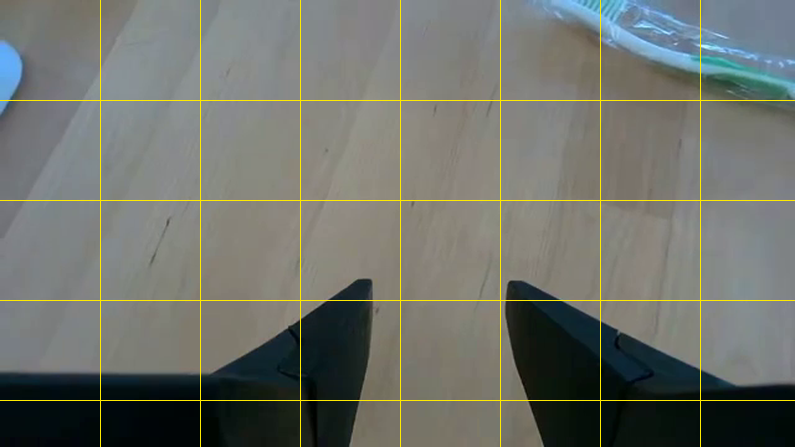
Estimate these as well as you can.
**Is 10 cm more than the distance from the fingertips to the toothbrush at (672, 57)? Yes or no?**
no

